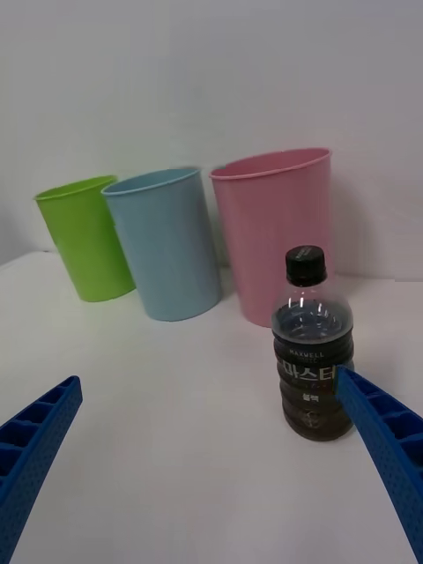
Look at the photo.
- Distance to pixel <123, 139> exceeds distance to pixel <229, 137> by how much?
- 12.2 cm
- i need the depth for the bottle at <312, 345>
- 27.2 cm
- Pixel <399, 241> closer than 75 cm to the lens? (yes/no)
- Yes
- What's the camera's distance to pixel <159, 202>?
- 48.8 cm
- What's the z-distance of pixel <302, 220> from the camera?
- 42.8 cm
- How far back from the lens is pixel <48, 101>?
- 76.3 cm
- i need the depth for pixel <151, 184>
- 60.5 cm
